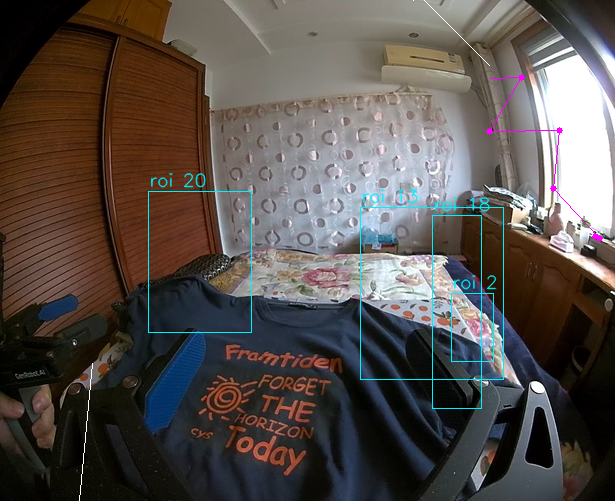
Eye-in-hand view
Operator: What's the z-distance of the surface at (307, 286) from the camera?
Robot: 115.0 cm
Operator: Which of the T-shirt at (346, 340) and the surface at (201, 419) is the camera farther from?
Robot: the T-shirt at (346, 340)
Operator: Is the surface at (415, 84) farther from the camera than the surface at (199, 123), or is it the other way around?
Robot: the surface at (415, 84)
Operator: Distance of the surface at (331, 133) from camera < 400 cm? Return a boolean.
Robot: true
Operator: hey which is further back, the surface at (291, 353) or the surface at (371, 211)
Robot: the surface at (371, 211)
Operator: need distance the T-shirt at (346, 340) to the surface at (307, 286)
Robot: 83.8 cm
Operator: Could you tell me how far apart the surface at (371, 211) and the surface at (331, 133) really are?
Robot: 77.4 cm
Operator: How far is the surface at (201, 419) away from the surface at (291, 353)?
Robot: 14.2 cm
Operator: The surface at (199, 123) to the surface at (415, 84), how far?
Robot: 182.6 cm
